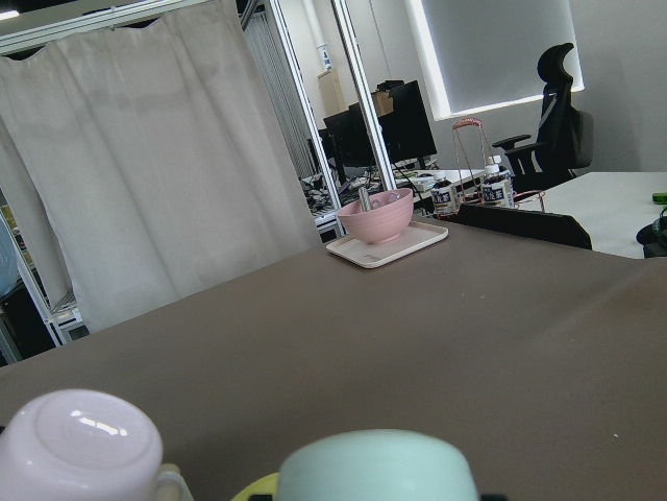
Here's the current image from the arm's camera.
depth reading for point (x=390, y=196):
50.0 inches
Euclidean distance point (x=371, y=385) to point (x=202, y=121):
57.7 inches
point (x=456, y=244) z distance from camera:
39.4 inches
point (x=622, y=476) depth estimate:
14.4 inches
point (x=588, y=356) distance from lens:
20.4 inches
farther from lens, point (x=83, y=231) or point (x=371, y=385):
point (x=83, y=231)
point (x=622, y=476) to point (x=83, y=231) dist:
70.2 inches
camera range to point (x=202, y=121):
70.8 inches
